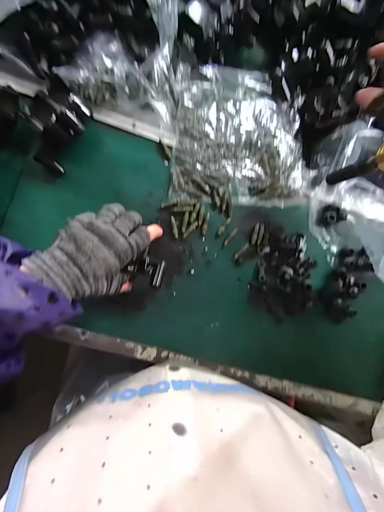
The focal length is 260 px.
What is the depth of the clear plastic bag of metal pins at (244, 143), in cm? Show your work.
Edges: (233, 68), (233, 203)
Real size ≈ 19.0 cm
Size in pixels = 203 − 68 = 135 px
Distance from the camera = focal length × real size ÷ size in pixels = 260 × 19.0 ÷ 135 = 36.6 cm
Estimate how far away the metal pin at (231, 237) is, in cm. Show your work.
Edges: (237, 228), (223, 245)
Real size ≈ 3.1 cm
Size in pixels = √((237 − 223)² + (245 − 228)²) = 22 px
Distance from the camera = focal length × real size ÷ size in pixels = 260 × 3.1 ÷ 22 = 36.6 cm
